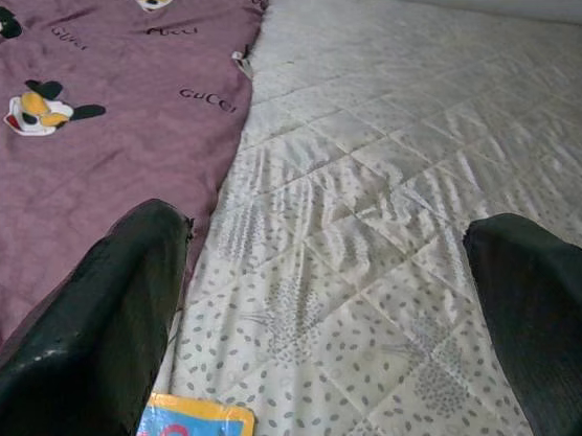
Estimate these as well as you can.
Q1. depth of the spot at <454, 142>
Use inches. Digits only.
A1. 29

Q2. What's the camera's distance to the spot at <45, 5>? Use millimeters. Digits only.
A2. 860

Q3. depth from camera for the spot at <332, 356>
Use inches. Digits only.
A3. 17

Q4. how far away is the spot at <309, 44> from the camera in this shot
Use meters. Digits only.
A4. 0.95

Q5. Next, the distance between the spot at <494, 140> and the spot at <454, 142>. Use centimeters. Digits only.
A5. 8

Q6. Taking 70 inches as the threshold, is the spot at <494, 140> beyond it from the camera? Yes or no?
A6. no

